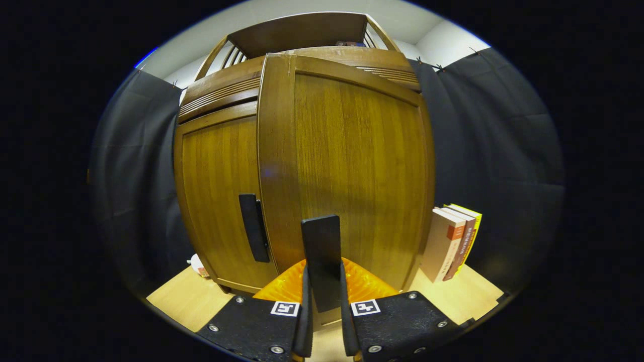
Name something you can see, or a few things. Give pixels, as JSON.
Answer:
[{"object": "tabletop", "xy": [175, 302]}]

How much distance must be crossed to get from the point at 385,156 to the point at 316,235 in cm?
14.4

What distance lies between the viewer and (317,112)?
15.7 cm

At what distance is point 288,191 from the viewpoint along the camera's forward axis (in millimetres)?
145

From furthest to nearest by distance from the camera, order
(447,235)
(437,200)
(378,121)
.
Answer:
(437,200), (447,235), (378,121)

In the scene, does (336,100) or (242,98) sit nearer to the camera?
(336,100)

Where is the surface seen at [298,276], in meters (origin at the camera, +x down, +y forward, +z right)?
(0.084, 0.110, -0.020)

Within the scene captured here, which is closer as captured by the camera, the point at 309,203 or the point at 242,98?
the point at 309,203

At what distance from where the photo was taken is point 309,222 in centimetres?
12.6

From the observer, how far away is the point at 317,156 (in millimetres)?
163

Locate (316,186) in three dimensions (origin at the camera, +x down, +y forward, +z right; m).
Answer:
(0.002, 0.165, -0.007)

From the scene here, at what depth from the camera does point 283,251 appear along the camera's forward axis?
14.5cm

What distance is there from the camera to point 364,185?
18.9 cm

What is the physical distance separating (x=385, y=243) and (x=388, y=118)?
0.21 m

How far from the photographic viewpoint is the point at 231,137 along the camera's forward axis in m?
0.25

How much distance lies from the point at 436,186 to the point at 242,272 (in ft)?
3.47

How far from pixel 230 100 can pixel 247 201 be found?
0.24 metres

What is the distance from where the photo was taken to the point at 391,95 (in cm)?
18.7
